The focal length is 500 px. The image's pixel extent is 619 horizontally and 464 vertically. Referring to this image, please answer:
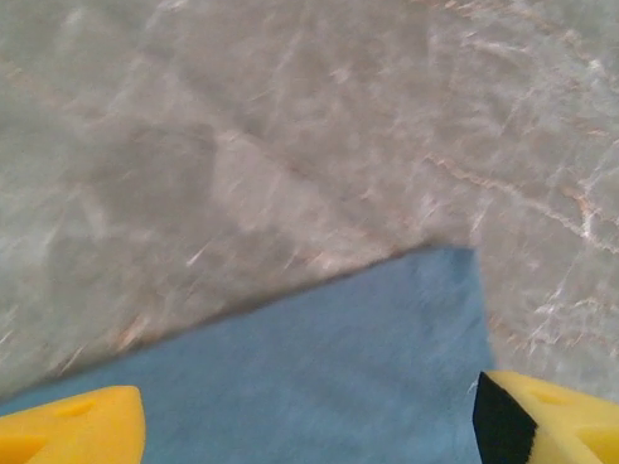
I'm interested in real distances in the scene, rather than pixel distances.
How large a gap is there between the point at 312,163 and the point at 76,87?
0.07m

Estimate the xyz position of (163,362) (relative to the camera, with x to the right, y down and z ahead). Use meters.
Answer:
(-0.041, 0.037, 0.140)

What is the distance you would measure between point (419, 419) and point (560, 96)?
0.389 ft

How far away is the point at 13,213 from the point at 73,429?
74 millimetres

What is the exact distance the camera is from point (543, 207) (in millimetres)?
171

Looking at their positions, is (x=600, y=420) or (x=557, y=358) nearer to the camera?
(x=600, y=420)

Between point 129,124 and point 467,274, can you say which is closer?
point 129,124

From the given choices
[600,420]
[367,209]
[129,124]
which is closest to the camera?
[600,420]

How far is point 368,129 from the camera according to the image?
14.9cm

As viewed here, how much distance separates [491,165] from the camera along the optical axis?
16.2 centimetres

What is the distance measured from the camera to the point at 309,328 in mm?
151

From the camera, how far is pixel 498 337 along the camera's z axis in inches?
6.77

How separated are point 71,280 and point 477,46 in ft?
0.46

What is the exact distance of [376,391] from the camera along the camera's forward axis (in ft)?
0.53

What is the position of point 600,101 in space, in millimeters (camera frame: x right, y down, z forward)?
(102, -46, 172)

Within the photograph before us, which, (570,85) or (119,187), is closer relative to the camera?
(119,187)

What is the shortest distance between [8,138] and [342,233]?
94mm

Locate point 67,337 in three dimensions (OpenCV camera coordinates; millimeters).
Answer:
(-65, 28, 132)

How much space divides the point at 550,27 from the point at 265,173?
0.354 feet

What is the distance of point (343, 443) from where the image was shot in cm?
16.0

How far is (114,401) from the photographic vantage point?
0.08 m

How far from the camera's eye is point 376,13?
0.14 metres

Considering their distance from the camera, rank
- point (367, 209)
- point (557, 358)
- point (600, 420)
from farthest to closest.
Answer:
1. point (557, 358)
2. point (367, 209)
3. point (600, 420)
